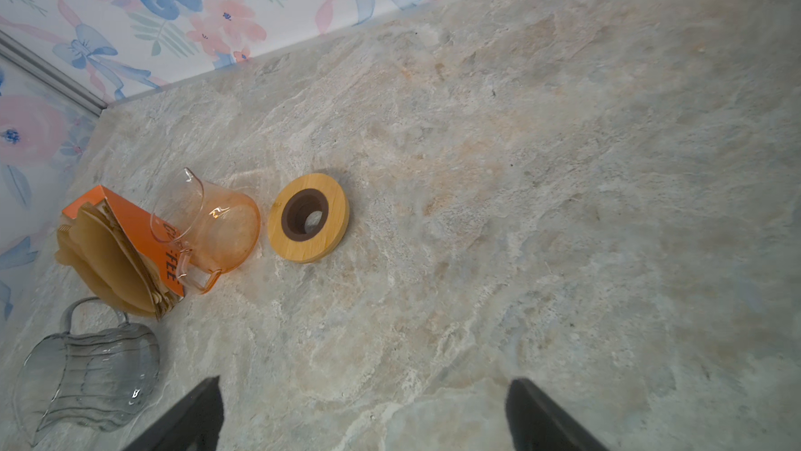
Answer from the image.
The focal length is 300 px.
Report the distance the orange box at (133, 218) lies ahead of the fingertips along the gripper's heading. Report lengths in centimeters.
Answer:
27.2
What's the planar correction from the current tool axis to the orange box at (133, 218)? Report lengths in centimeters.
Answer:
27.8 to the left, 7.3 down
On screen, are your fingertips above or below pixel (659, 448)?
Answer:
above
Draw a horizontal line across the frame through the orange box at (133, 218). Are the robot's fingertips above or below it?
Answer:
below
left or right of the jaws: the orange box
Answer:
left
